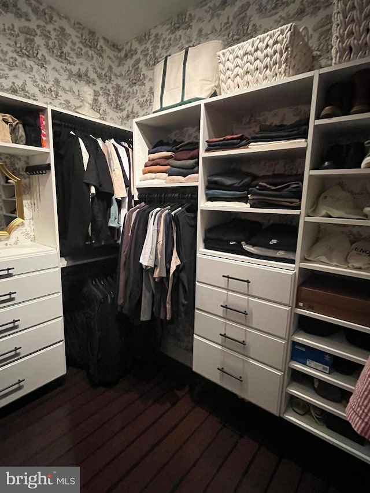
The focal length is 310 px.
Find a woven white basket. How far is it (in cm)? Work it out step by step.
Location: (263, 59)
Endpoints: (219, 74), (307, 43)
Size in pixels = √((307 - 219)² + (74 - 43)²) = 93 px
Real size ≈ 46.6 cm
Depth = focal length · real size / size in pixels = 310 · 46.6 / 93 = 155.3 cm
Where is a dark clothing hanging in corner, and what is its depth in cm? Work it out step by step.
Location: (80, 193)
Endpoints: (77, 133), (85, 245)
Size in pixels = √((85 - 77)² + (245 - 133)²) = 112 px
Real size ≈ 72.9 cm
Depth = focal length · real size / size in pixels = 310 · 72.9 / 112 = 201.8 cm
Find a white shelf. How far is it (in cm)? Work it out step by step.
Location: (265, 96)
Endpoints: (205, 108), (311, 86)
Size in pixels = √((311 - 205)² + (108 - 86)²) = 108 px
Real size ≈ 58.4 cm
Depth = focal length · real size / size in pixels = 310 · 58.4 / 108 = 167.6 cm
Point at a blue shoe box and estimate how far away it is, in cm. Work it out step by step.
Location: (311, 357)
Endpoints: (292, 348), (331, 365)
Size in pixels = √((331 - 292)² + (365 - 348)²) = 43 px
Real size ≈ 22.0 cm
Depth = focal length · real size / size in pixels = 310 · 22.0 / 43 = 158.6 cm
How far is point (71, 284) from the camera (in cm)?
250.1
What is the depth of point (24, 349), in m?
1.934
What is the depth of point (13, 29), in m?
1.996
